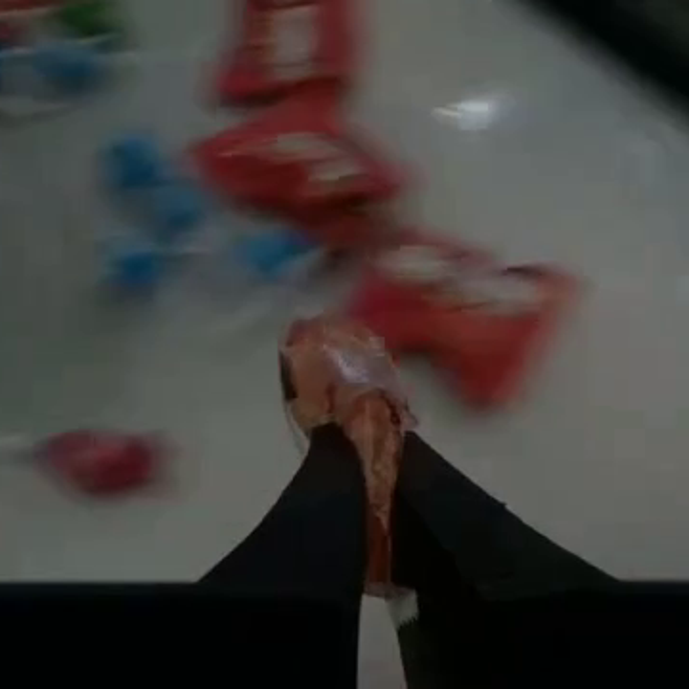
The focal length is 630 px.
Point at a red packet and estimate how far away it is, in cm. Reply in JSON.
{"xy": [464, 309], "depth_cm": 22.0}
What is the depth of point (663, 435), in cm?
21.9
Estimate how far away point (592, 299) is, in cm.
24.8
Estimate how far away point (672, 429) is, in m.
0.220
